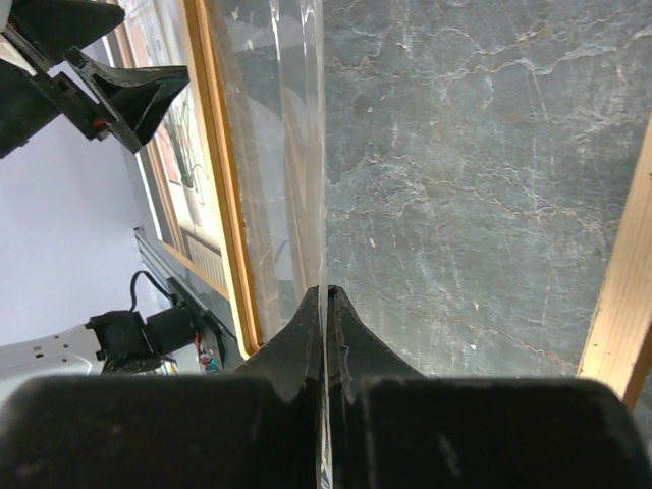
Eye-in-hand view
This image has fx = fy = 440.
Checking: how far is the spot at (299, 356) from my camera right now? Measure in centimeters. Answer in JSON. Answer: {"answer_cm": 8.6}
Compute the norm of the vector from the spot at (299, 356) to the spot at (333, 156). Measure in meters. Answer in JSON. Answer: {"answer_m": 0.189}
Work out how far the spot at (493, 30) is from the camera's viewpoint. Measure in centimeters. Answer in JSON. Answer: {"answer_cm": 15.7}
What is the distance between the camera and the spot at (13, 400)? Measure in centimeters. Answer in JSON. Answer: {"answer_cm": 3.3}
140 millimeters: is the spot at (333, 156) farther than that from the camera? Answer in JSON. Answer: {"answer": true}
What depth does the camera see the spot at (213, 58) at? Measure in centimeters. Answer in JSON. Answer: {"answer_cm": 33.8}
